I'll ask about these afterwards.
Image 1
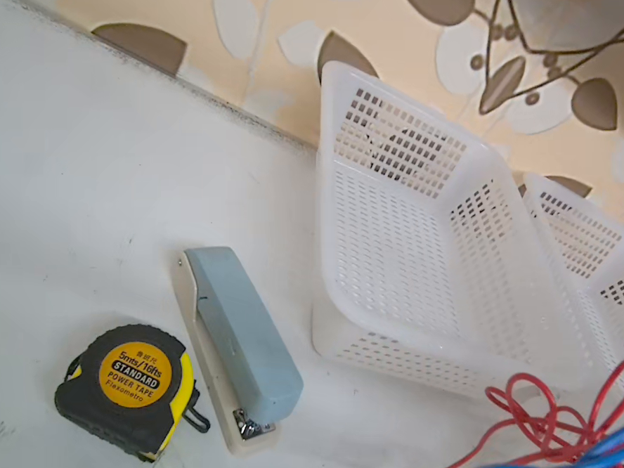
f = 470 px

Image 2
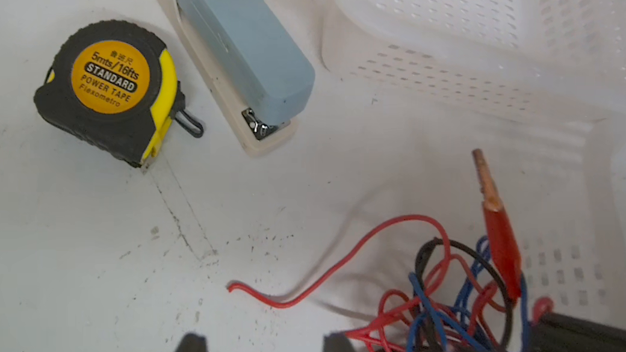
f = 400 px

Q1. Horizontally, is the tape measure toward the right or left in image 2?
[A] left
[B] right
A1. A

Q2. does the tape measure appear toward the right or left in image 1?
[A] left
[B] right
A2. A

